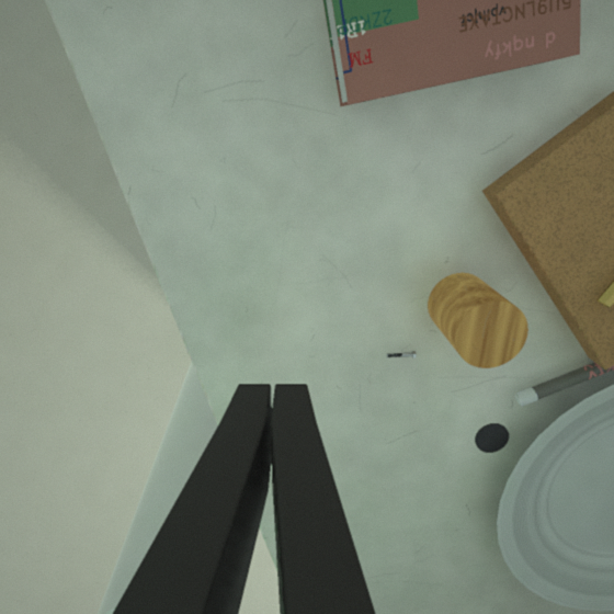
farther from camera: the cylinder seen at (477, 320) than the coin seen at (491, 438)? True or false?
False.
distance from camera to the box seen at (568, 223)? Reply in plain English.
278 millimeters.
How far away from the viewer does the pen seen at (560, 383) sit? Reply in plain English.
331 millimeters from the camera.
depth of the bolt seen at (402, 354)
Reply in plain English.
322 millimeters or so.
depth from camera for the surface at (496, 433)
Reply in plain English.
It's about 352 millimeters away.
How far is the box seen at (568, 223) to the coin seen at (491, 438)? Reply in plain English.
Looks like 165 millimeters.
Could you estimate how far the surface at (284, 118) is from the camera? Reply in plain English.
Close to 269 millimeters.
